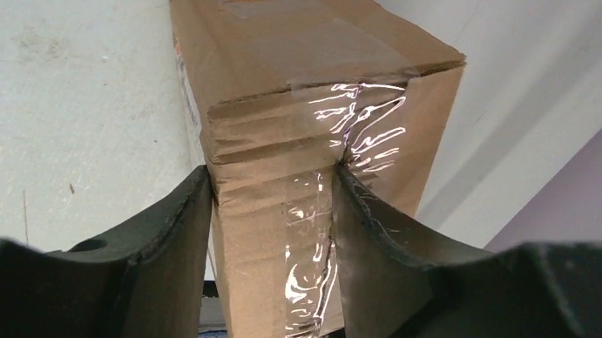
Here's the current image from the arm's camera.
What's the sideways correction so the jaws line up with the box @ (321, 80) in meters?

0.015 metres right

